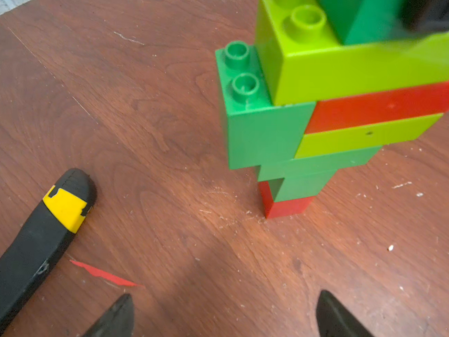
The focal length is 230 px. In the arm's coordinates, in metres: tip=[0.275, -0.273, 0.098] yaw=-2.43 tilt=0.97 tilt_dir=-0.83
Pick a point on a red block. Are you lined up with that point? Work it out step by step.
Red block: pixel (331, 115)
Spot straight below the gripper: (232, 301)
Error right in the image ~ 0.036 m
Error up in the image ~ 0.049 m
Image right, in the arm's axes = (cos(yaw), sin(yaw)) = (cos(-2.43), sin(-2.43)) = (-0.757, -0.653)
Image up, in the arm's axes = (-sin(yaw), cos(yaw)) = (0.653, -0.757)
Move = error right * image right + error up * image up = 0.036 * (-0.757, -0.653) + 0.049 * (0.653, -0.757) = (0.005, -0.061) m
Target = tip + move = (0.275, -0.273) + (0.005, -0.061) = (0.280, -0.334) m
Length of the move = sqrt(0.005**2 + (-0.061)**2) = 0.061 m
Lined up (within 0.02 m)? 0.061 >= 0.02, so no
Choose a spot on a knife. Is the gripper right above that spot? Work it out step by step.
Knife: pixel (19, 269)
Spot straight below the gripper: (232, 301)
Error right in the image ~ -0.157 m
Error up in the image ~ 0.019 m
Image right, in the arm's axes = (cos(yaw), sin(yaw)) = (cos(-2.43), sin(-2.43)) = (-0.757, -0.653)
Image up, in the arm's axes = (-sin(yaw), cos(yaw)) = (0.653, -0.757)
Move = error right * image right + error up * image up = -0.157 * (-0.757, -0.653) + 0.019 * (0.653, -0.757) = (0.131, 0.088) m
Target = tip + move = (0.275, -0.273) + (0.131, 0.088) = (0.406, -0.185) m
Length of the move = sqrt(0.131**2 + 0.088**2) = 0.158 m
Lined up (within 0.02 m)? 0.158 >= 0.02, so no
